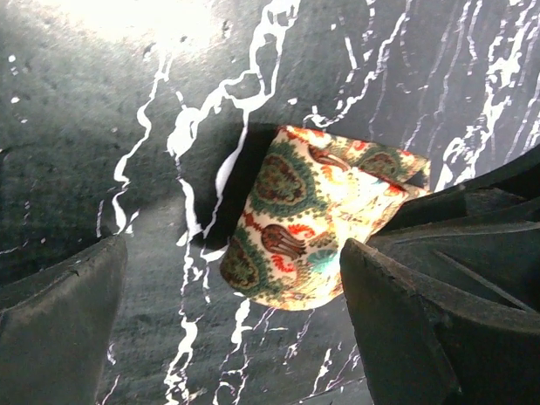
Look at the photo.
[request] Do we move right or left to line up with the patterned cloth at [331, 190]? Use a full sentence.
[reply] With the gripper as reference, the patterned cloth sits to the right.
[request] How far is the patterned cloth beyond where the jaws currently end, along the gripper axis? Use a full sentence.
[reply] Along the gripper's pointing direction, the patterned cloth lies ahead of the fingertips by 1.7 centimeters.
